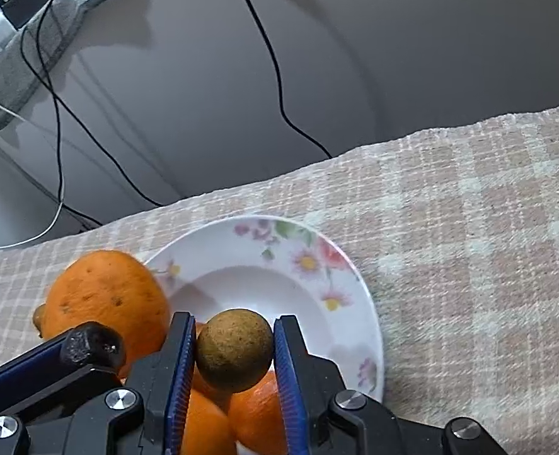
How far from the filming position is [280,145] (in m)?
0.451

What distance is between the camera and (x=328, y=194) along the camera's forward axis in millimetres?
241

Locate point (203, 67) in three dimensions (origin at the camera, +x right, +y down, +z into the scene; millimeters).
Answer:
(-76, -165, 372)

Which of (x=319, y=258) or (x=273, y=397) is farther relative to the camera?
(x=319, y=258)

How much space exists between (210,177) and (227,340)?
423 millimetres

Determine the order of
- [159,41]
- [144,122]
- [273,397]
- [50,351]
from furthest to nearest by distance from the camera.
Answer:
[144,122] → [159,41] → [273,397] → [50,351]

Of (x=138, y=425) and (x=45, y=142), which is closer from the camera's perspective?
(x=138, y=425)

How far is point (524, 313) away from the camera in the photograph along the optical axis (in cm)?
14.6

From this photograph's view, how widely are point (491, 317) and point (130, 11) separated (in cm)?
38.4

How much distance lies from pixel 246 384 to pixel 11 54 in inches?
18.32

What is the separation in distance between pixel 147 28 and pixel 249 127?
0.162 meters

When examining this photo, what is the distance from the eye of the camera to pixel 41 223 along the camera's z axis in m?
0.577

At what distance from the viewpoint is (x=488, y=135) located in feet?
0.678

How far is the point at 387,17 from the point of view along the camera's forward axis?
306 mm

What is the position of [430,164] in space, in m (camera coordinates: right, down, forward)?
(0.090, -0.037, 0.215)

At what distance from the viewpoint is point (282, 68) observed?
365 millimetres

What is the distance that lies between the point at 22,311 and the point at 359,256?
35.1cm

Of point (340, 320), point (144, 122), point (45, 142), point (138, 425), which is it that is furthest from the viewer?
point (45, 142)

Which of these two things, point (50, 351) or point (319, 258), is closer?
point (50, 351)

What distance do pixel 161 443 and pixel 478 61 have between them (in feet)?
1.296

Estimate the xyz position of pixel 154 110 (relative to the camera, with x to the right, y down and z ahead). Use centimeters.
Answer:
(-14.5, -13.9, 42.7)

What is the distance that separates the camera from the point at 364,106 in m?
0.392

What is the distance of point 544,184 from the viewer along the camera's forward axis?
17.2cm
